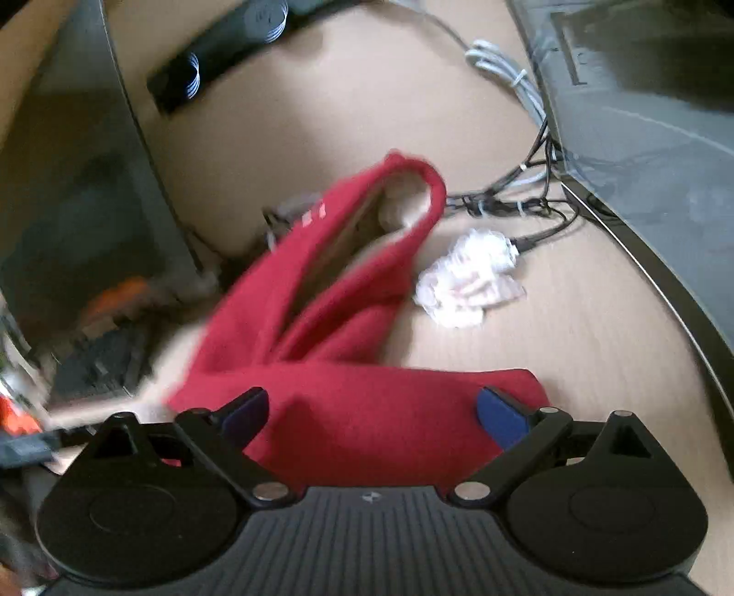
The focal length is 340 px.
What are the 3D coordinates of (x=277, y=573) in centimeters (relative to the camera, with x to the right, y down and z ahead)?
(-1.4, 3.7, 3.9)

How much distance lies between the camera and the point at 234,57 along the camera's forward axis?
0.360 meters

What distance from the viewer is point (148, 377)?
387mm

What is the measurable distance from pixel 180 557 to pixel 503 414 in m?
0.102

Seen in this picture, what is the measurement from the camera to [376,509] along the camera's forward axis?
0.178ft

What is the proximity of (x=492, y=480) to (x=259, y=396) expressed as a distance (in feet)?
0.285

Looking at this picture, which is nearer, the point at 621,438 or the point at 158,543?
the point at 158,543

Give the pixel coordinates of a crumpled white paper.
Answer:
[467, 279]

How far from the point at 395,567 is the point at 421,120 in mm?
479

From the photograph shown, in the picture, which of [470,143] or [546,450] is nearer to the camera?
[546,450]

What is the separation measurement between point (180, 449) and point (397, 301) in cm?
22.2

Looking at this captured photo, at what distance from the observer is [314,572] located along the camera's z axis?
4.0cm

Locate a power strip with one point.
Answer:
[220,55]

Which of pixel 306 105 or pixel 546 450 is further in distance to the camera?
pixel 306 105

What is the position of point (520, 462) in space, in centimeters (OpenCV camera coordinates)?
(3.2, 3.2, 6.7)

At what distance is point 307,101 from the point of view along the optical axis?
41.0 centimetres

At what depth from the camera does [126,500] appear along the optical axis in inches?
1.82

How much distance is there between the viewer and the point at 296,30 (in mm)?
339

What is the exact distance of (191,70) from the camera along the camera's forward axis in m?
0.360
